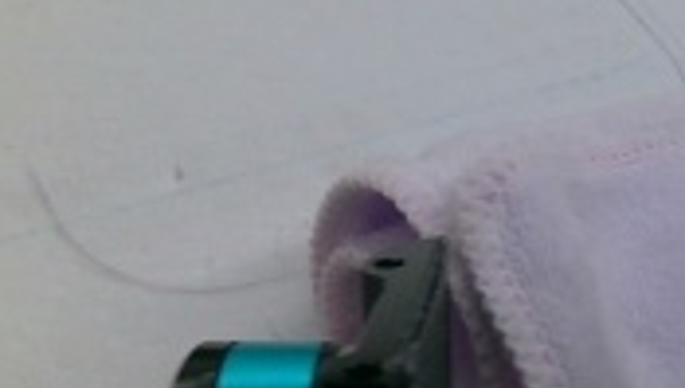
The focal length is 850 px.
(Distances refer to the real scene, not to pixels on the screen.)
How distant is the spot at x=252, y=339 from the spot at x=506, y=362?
Around 57 millimetres, point to point.
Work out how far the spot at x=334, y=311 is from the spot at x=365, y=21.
About 91 millimetres, straight-line.
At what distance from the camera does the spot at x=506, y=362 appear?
It's roughly 95 millimetres from the lens.
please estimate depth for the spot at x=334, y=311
About 130 millimetres from the camera.
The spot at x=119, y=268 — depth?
About 151 millimetres from the camera.
